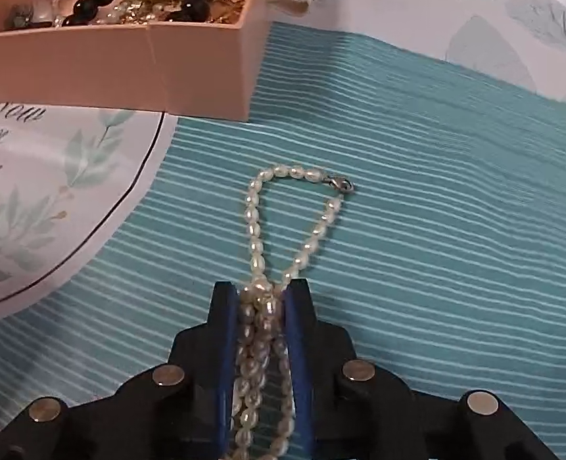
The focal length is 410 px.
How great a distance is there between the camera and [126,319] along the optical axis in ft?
0.413

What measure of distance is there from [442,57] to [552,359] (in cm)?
16.3

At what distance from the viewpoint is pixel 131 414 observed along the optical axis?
0.229 feet

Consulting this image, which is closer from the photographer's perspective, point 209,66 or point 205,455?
point 205,455

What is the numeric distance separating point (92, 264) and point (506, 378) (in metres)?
0.151

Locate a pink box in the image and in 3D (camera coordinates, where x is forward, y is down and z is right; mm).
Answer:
(82, 71), at (152, -68, -86)

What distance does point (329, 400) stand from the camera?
0.077 metres

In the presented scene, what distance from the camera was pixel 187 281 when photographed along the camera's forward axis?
13.3 cm

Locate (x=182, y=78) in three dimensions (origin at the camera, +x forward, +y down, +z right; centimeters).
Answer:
(15.2, -6.0, -4.0)

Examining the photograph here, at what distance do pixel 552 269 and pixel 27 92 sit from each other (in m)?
0.253

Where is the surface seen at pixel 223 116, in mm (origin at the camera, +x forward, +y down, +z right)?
(168, -48, -25)

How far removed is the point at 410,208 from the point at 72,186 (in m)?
0.134

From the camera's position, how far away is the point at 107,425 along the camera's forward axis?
0.217 feet

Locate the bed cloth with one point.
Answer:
(437, 209)

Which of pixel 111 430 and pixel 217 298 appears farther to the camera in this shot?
pixel 217 298

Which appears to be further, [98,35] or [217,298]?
[98,35]

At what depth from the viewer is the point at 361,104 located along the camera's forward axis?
17.8 cm

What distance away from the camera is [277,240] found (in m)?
0.143

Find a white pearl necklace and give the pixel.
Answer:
[292, 222]

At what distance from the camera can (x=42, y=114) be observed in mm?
169
